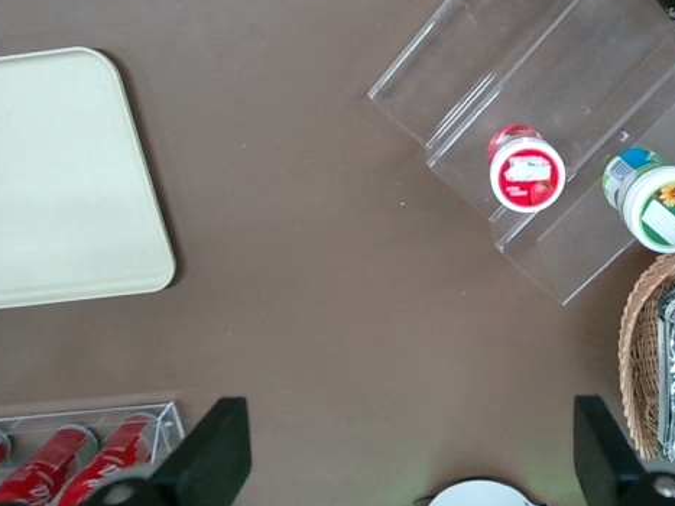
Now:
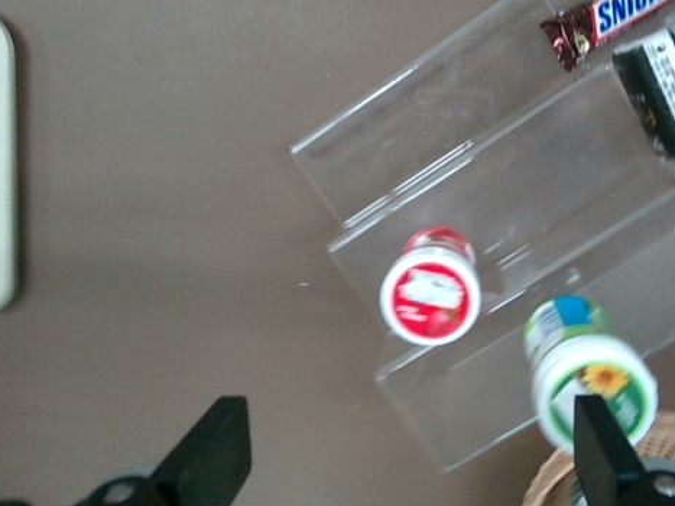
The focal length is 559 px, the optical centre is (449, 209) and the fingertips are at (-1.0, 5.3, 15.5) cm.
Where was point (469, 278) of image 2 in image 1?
[553, 154]
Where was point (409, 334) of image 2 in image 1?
[519, 207]
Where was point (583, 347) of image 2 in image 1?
[654, 176]
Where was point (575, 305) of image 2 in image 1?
[637, 153]
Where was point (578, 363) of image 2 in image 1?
[654, 187]
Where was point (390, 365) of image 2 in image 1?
[507, 235]
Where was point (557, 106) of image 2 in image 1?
[583, 1]
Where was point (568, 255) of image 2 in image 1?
[622, 118]
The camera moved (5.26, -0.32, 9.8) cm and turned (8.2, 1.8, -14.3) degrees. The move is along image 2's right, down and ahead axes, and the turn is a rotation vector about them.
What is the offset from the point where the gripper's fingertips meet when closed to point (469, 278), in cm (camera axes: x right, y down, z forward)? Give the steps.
Same point in image 1: (553, 154)
Lens distortion: small
Without the rotation = (553, 154) rotated by (-8.2, -1.8, 14.3) degrees = (535, 259)
Shift in x = 535 - 469 = 66 px
Pixels from centre = 535 - 449 = 86 px
Depth = (focal length * move right - pixels from centre * move ahead) / shift = (559 * 5.26 - 86 * 9.8) / 66 = (2940.34 - 842.8) / 66 = 2097.54 / 66 = 31.8 cm
Right of the camera = (x - centre x) * depth / focal length = (469 - 449) * 31.8 / 559 = 1.1 cm
Down from the camera = (y - centre y) * depth / focal length = (278 - 209) * 31.8 / 559 = 3.9 cm
Offset = (right, down, depth) - fingertips = (1.1, 3.9, 31.8) - (-1.0, 5.3, 15.5) = (2.1, -1.4, 16.3) cm
Would the fingertips close on that exact spot? no
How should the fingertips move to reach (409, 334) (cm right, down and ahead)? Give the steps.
Same point in image 1: (519, 207)
Lens distortion: small
Without the rotation = (519, 207) rotated by (-8.2, -1.8, 14.3) degrees = (490, 302)
Shift in x = 490 - 409 = 81 px
Pixels from centre = 490 - 449 = 41 px
Depth = (focal length * move right - pixels from centre * move ahead) / shift = (559 * 5.26 - 41 * 9.8) / 81 = (2940.34 - 401.8) / 81 = 2538.54 / 81 = 31.3 cm
Right of the camera = (x - centre x) * depth / focal length = (409 - 449) * 31.3 / 559 = -2.2 cm
Down from the camera = (y - centre y) * depth / focal length = (334 - 209) * 31.3 / 559 = 7.0 cm
Offset = (right, down, depth) - fingertips = (-2.2, 7.0, 31.3) - (-1.0, 5.3, 15.5) = (-1.2, 1.7, 15.8) cm
Would the fingertips close on that exact spot? no
